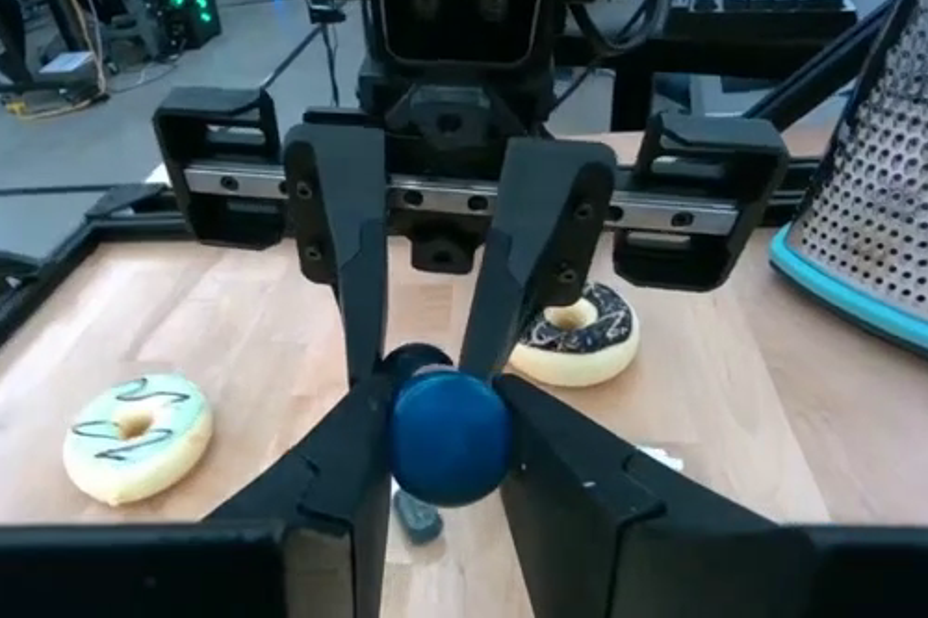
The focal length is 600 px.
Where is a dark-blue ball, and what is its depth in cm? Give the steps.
Pixel: (450, 416)
Edges: (451, 370), (451, 505)
Apparent size = 505 − 370 = 135 px
True size ≈ 2.0 cm
Depth = focal length × true size ÷ apparent size = 600 × 2.0 ÷ 135 = 8.9 cm
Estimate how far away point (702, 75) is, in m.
0.629
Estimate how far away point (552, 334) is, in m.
0.348
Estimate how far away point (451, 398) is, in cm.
8.9
